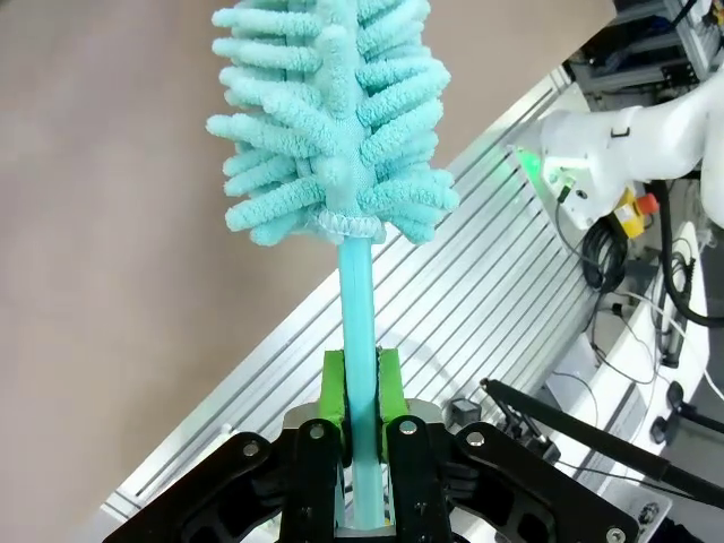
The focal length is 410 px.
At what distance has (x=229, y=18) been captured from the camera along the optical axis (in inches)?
3.94

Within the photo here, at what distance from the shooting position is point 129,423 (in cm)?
31.2

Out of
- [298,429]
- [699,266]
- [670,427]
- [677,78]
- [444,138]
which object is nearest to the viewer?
[298,429]

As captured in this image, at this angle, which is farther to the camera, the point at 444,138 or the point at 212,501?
the point at 444,138

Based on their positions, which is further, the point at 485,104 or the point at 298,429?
the point at 485,104

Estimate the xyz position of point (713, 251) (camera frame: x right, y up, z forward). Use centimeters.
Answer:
(285.0, 20.8, 247.6)

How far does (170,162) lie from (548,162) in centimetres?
57.3

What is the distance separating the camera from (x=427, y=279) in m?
0.586

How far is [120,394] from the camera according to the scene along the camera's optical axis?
12.00 inches

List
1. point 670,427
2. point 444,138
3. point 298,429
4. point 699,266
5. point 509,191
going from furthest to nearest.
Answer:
1. point 670,427
2. point 699,266
3. point 509,191
4. point 444,138
5. point 298,429

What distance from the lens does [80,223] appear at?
27.3 centimetres

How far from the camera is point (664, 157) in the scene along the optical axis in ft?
1.470

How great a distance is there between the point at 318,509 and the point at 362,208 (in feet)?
0.247

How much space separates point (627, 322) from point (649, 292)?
0.301 ft

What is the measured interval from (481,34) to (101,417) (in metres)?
0.550

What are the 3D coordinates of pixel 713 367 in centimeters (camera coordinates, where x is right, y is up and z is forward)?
(217.3, -55.9, 184.3)

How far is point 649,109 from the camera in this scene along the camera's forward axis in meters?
0.467

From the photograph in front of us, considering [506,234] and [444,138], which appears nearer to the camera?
[444,138]

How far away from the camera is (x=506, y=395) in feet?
1.623

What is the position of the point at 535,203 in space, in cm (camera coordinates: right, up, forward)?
(29.3, 12.6, 65.2)

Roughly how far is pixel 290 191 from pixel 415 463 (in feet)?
0.247

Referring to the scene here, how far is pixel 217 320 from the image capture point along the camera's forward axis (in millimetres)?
334

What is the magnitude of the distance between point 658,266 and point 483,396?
48.4 cm
